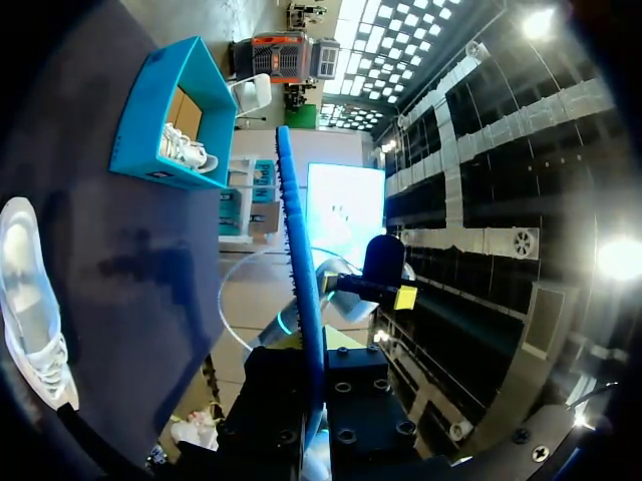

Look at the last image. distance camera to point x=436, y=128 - 4.5 m
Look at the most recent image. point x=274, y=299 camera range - 2.1 m
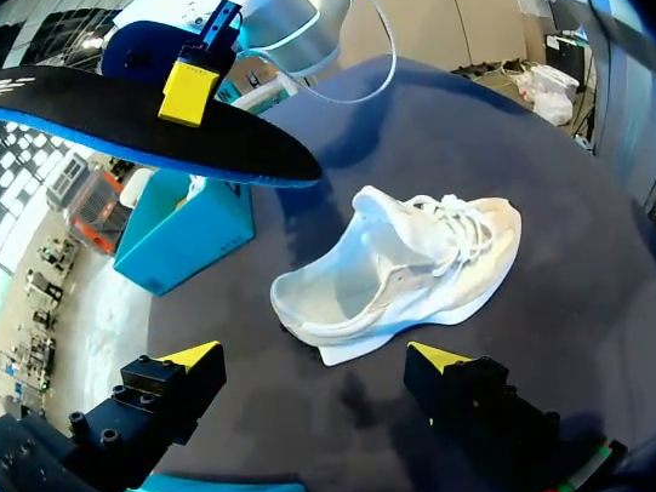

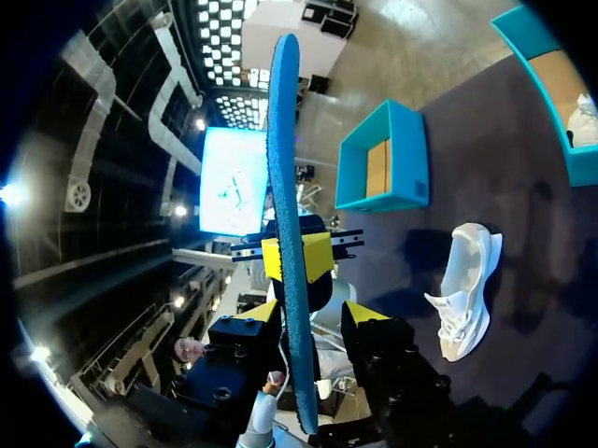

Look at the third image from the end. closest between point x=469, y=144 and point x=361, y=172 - point x=361, y=172
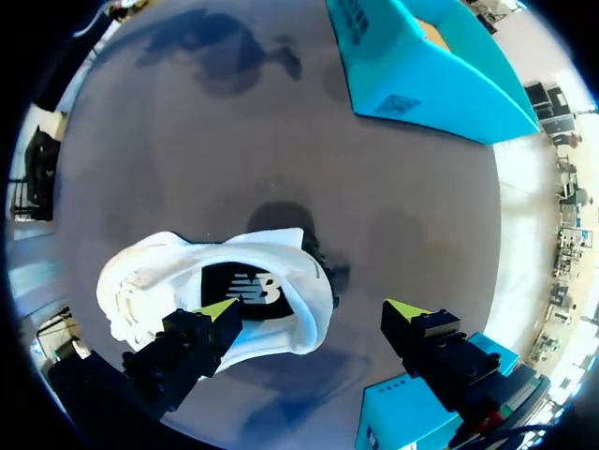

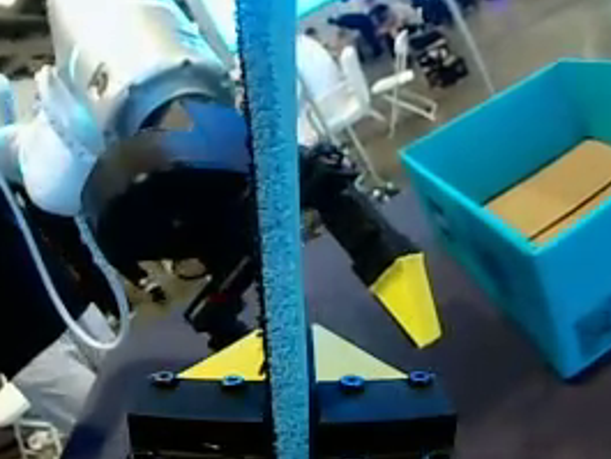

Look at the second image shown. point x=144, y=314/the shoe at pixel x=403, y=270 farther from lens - point x=144, y=314
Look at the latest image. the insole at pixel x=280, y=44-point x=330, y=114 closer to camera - the insole at pixel x=280, y=44
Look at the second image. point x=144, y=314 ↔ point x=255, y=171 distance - 2.5 m
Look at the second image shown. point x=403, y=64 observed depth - 0.7 m
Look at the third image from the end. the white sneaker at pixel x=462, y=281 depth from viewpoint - 0.3 m
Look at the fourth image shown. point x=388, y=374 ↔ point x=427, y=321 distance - 0.3 m
